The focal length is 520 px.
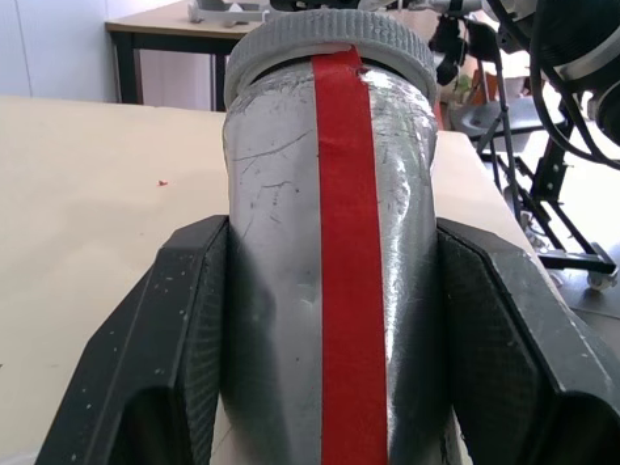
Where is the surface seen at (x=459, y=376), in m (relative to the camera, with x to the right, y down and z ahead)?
(0.022, 0.021, 0.079)

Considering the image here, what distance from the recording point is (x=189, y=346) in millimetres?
63

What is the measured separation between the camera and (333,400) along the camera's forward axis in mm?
70

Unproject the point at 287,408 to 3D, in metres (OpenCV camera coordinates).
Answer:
(-0.003, 0.024, 0.072)

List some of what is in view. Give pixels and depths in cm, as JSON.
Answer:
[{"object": "grey ribbed lid", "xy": [332, 36], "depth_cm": 9.8}]

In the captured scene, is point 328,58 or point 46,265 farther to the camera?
point 46,265

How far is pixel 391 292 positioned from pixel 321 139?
0.028m

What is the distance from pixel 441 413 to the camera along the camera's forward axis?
0.078 metres

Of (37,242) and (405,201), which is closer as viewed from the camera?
(405,201)

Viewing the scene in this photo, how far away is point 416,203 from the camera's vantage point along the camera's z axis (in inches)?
3.44

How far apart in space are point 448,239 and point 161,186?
43.3cm

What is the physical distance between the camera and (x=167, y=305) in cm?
6.6

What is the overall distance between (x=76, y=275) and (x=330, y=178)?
12.35 inches

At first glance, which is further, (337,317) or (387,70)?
(387,70)

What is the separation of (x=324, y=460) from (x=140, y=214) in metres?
0.396

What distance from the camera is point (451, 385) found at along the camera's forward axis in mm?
82

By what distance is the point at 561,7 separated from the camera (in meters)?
0.261

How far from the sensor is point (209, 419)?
0.072m
